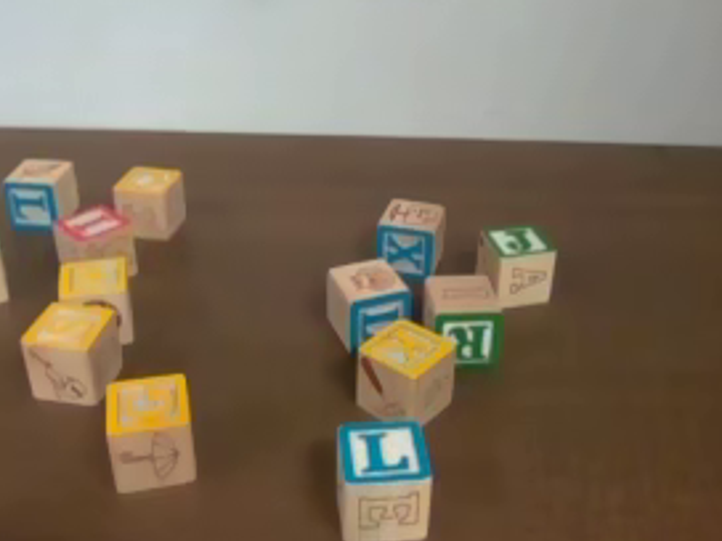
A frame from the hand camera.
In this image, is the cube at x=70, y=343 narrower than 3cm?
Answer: nope
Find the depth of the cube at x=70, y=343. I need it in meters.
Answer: 0.364m
